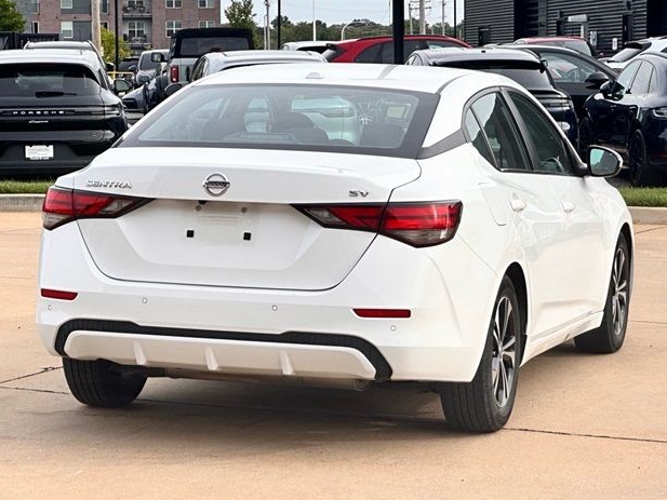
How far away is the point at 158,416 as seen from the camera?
22.9 ft

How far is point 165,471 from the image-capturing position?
594cm

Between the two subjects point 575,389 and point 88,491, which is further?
point 575,389

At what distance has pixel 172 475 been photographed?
5.87m

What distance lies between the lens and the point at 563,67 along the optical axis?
22.7m

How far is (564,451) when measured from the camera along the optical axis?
632cm

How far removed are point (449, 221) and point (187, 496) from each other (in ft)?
4.83

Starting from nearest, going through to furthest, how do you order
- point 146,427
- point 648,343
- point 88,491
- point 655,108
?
point 88,491 < point 146,427 < point 648,343 < point 655,108

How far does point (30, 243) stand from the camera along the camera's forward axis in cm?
1357

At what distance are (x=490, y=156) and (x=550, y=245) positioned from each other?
0.66 m

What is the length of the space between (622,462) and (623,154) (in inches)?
497

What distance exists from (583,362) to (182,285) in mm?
3062

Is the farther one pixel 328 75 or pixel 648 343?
pixel 648 343

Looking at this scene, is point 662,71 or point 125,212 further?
point 662,71

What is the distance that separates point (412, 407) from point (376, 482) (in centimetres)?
142

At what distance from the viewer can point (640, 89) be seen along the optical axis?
18117 millimetres

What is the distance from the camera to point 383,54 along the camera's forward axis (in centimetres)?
2521

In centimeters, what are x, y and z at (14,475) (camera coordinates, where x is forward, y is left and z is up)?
(591, 120, -85)

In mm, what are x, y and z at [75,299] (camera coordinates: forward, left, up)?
(6268, 1034, -199)

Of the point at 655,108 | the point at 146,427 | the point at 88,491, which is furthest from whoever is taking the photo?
the point at 655,108

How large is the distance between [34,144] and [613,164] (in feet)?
34.7

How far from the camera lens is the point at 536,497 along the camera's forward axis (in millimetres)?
5606

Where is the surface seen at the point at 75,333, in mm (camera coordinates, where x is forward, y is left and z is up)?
(6260, 1033, -333)
